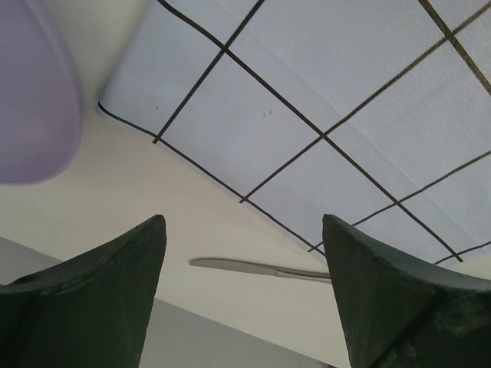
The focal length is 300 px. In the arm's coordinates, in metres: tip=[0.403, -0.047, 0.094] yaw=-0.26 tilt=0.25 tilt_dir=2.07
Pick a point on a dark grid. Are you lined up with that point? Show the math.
Dark grid: at (449, 34)
Spot straight below the gripper: (263, 141)
Offset right in the image ≈ 0.092 m
Offset up in the image ≈ 0.071 m
Image right, in the arm's axes = (cos(yaw), sin(yaw)) = (cos(-0.26), sin(-0.26)) = (0.966, -0.257)
Image up, in the arm's axes = (-sin(yaw), cos(yaw)) = (0.257, 0.966)
Move = offset right × image right + offset up × image up = 0.092 × (0.966, -0.257) + 0.071 × (0.257, 0.966) = (0.107, 0.045) m
Target = tip + move = (0.403, -0.047) + (0.107, 0.045) = (0.510, -0.002) m
Distance to move = √(0.107² + 0.045²) = 0.116 m
Lined up (within 0.02 m)? 0.116 ≥ 0.02, so no
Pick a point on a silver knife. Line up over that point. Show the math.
Silver knife: at (219, 264)
Spot straight below the gripper: (263, 141)
Offset right in the image ≈ -0.043 m
Offset up in the image ≈ -0.153 m
Image right, in the arm's axes = (cos(yaw), sin(yaw)) = (cos(-0.26), sin(-0.26)) = (0.966, -0.257)
Image up, in the arm's axes = (-sin(yaw), cos(yaw)) = (0.257, 0.966)
Move = offset right × image right + offset up × image up = -0.043 × (0.966, -0.257) + (-0.153) × (0.257, 0.966) = (-0.081, -0.137) m
Target = tip + move = (0.403, -0.047) + (-0.081, -0.137) = (0.322, -0.184) m
Distance to move = √((-0.081)² + (-0.137)²) = 0.159 m
Already lined up (within 0.02 m)? 0.159 ≥ 0.02, so no
